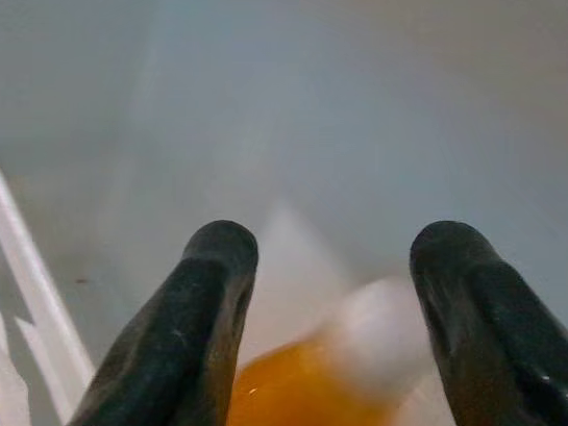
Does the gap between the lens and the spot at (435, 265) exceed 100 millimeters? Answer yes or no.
no

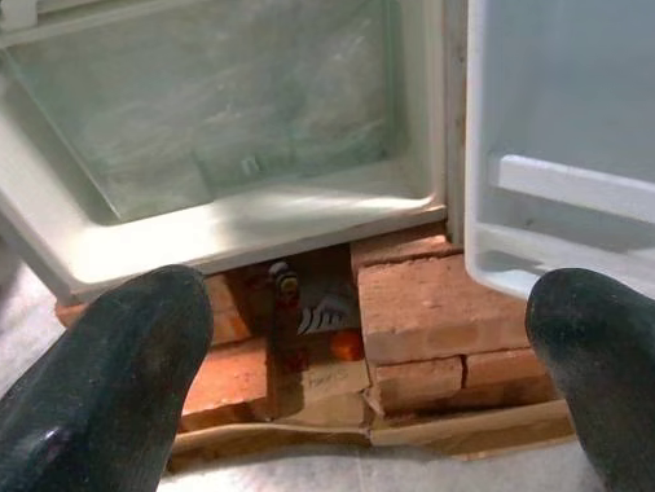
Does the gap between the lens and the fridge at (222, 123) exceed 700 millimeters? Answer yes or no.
no

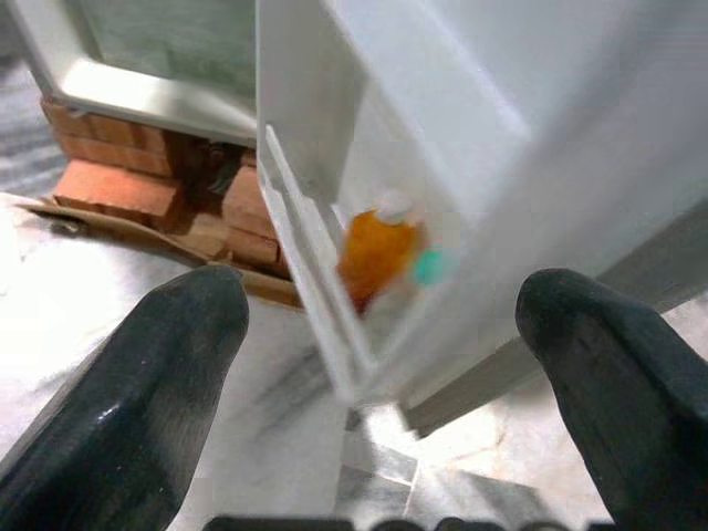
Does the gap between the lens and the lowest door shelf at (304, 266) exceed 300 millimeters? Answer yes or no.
yes

